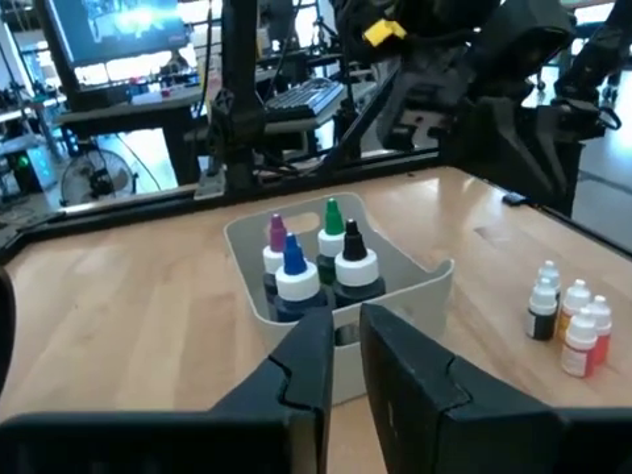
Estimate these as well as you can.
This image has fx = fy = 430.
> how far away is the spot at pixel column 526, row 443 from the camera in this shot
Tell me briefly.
Estimated at 40 mm.
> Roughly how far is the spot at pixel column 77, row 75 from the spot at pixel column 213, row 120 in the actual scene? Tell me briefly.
roughly 710 mm
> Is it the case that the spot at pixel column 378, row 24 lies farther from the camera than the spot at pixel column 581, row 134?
No
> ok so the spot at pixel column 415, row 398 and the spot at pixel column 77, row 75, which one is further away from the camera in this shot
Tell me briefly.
The spot at pixel column 77, row 75 is farther.
